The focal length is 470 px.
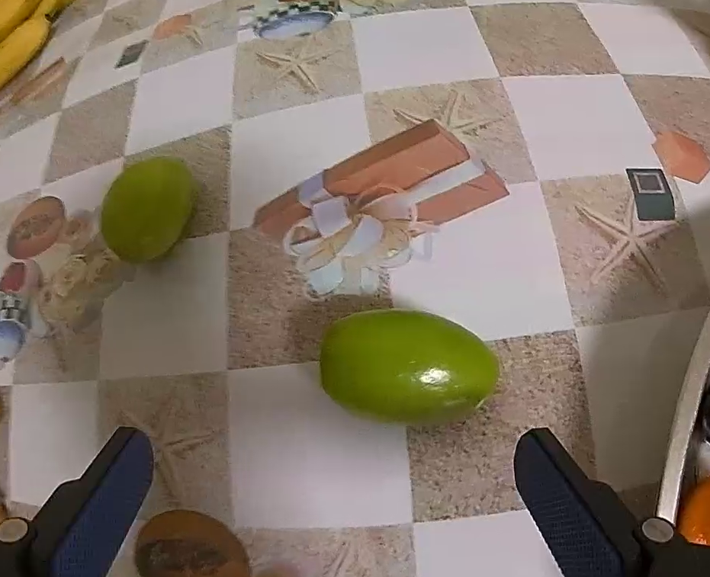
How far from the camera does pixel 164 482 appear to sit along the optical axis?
0.541 feet

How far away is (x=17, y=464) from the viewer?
0.179 metres

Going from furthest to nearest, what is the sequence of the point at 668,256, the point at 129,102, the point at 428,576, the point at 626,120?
the point at 129,102
the point at 626,120
the point at 668,256
the point at 428,576

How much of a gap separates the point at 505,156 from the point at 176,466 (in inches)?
7.31

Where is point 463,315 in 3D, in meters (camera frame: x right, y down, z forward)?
(0.040, 0.010, 0.168)

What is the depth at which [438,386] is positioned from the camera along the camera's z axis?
0.435ft

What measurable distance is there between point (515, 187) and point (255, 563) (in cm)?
17.8

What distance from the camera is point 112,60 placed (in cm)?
26.5

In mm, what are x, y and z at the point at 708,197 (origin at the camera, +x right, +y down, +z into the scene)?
(159, -42, 163)

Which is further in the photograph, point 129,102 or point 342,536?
point 129,102

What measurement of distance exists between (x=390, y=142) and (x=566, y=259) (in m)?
0.089

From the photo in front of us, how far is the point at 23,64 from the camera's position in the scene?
0.296 meters

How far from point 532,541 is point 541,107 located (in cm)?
17.9

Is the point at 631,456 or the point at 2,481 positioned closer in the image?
the point at 631,456

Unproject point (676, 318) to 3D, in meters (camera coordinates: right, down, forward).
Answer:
(0.126, 0.011, 0.151)

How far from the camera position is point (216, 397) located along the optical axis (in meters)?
0.174

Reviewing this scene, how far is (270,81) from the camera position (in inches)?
8.80

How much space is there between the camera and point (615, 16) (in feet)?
0.674

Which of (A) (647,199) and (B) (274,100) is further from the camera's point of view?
(B) (274,100)

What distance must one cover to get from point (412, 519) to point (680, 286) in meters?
0.137

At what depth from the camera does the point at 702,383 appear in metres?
0.113

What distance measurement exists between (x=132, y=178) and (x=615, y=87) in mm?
228

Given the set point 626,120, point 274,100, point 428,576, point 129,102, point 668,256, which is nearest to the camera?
point 428,576
